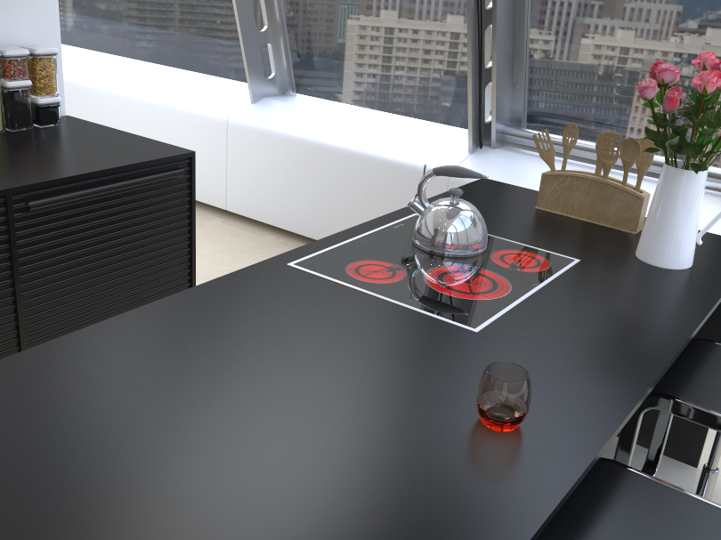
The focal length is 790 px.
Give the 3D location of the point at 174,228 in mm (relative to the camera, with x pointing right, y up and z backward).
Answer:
(-735, 166, -3129)

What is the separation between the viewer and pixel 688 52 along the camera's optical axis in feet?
11.4

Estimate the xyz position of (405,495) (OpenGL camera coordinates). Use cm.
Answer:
(7, -35, -122)

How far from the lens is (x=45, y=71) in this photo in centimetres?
319

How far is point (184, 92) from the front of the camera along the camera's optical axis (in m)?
5.15

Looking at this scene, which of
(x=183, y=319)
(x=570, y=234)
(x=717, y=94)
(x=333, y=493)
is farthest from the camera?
(x=570, y=234)

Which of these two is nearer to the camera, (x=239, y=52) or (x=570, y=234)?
(x=570, y=234)

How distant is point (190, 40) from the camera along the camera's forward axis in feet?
17.7

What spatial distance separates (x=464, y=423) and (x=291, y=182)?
10.9ft

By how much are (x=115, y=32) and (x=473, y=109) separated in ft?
10.4

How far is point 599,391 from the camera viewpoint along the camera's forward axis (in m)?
1.57

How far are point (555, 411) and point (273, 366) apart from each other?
0.55 meters

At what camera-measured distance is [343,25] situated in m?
4.54

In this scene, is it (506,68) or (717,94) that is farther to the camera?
(506,68)

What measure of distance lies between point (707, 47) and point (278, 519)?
3.10 metres

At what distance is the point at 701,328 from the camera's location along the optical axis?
106 inches

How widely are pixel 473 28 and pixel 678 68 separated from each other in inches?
37.0

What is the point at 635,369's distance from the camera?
5.48ft

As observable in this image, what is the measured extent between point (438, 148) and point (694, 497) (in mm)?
2928

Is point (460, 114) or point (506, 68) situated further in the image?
point (460, 114)

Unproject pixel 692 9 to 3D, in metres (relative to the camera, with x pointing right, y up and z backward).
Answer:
(1.42, 1.12, -3.38)

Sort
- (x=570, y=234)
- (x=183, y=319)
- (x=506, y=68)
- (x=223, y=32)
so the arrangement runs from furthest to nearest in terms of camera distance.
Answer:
(x=223, y=32)
(x=506, y=68)
(x=570, y=234)
(x=183, y=319)

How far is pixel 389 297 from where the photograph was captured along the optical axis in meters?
1.92
